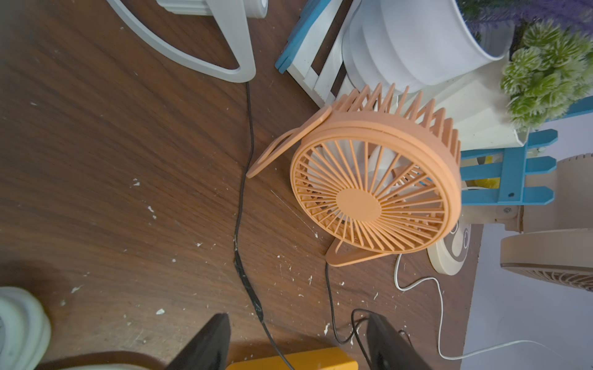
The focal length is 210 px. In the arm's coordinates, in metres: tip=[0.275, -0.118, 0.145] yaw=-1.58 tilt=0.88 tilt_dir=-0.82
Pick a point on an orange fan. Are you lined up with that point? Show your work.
Orange fan: pixel (375, 189)
Going straight down, the gripper lands at: (206, 263)
Error right in the picture ≈ 0.082 m
Error up in the picture ≈ 0.059 m
Picture right, in the arm's axes = (cos(yaw), sin(yaw)) = (cos(-1.58), sin(-1.58)) = (-0.009, -1.000)
Picture up, in the arm's axes = (-sin(yaw), cos(yaw)) = (1.000, -0.009)
Move = error right × picture right + error up × picture up = 0.082 × (-0.009, -1.000) + 0.059 × (1.000, -0.009) = (0.058, -0.083) m
Target = tip + move = (0.275, -0.118) + (0.058, -0.083) = (0.333, -0.201) m
Length of the move = √(0.058² + (-0.083)²) = 0.101 m
Lined up (within 0.02 m)? 0.101 ≥ 0.02, so no
